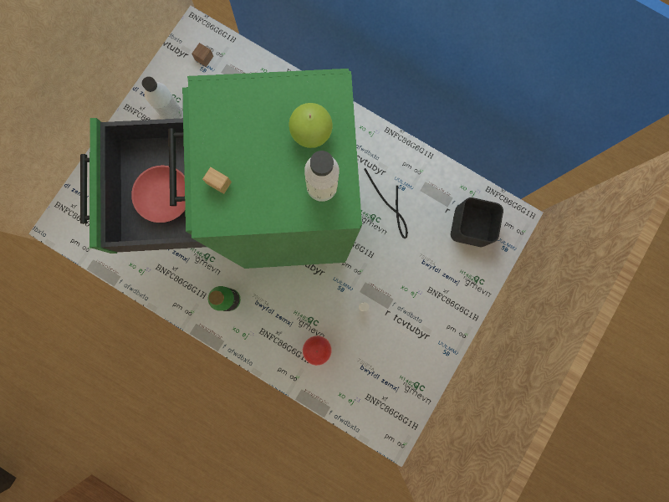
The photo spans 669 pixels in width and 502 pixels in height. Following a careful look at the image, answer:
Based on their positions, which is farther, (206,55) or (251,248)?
(206,55)

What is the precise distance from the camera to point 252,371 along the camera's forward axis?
3.835ft

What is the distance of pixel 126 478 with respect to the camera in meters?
2.009

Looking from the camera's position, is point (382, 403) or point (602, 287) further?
point (382, 403)

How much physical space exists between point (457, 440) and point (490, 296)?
1.317ft

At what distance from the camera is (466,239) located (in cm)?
117.2

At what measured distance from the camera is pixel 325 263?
119.2 cm

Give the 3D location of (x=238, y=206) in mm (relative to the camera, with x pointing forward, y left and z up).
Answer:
(722, 144, 67)

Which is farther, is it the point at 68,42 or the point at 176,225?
the point at 68,42

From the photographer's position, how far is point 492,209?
1.206 metres

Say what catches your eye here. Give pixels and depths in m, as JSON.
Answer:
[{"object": "bottle", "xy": [224, 299], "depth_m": 1.059}, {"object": "bowl", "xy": [157, 194], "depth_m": 0.910}, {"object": "block", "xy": [217, 180], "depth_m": 0.698}]

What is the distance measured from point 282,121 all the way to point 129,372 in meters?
1.706

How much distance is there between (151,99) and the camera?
1.108m

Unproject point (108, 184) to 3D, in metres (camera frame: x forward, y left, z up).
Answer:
(0.858, 0.404, 0.119)

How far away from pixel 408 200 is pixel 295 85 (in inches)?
22.06

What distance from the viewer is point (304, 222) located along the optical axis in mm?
721

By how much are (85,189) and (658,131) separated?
246.0cm

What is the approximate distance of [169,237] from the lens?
0.904 m
